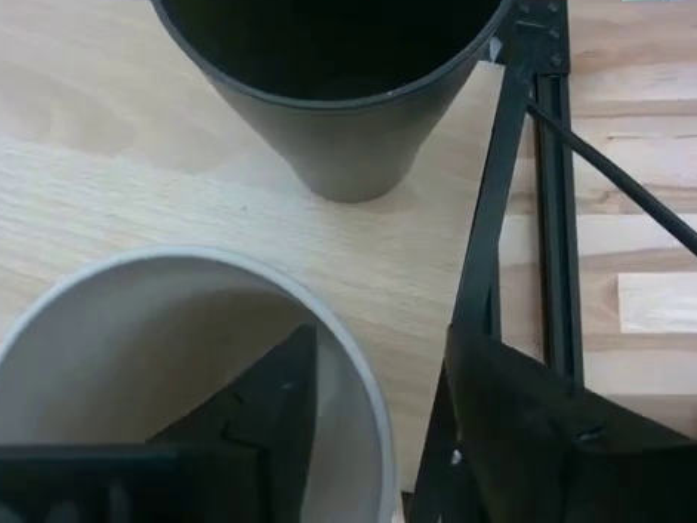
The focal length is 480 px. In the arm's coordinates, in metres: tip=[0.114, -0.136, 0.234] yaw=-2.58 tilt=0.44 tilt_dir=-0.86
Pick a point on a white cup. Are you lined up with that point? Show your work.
White cup: pixel (148, 329)
Spot straight below the gripper: (377, 319)
Gap right in the image ≈ -0.065 m
Gap up in the image ≈ 0.001 m
Image right, in the arm's axes = (cos(yaw), sin(yaw)) = (cos(-2.58), sin(-2.58)) = (-0.846, -0.533)
Image up, in the arm's axes = (-sin(yaw), cos(yaw)) = (0.533, -0.846)
Move = gap right × image right + gap up × image up = -0.065 × (-0.846, -0.533) + 0.001 × (0.533, -0.846) = (0.056, 0.034) m
Target = tip + move = (0.114, -0.136) + (0.056, 0.034) = (0.170, -0.102) m
Distance to move = √(0.056² + 0.034²) = 0.066 m
Lined up (within 0.02 m)? 0.066 ≥ 0.02, so no
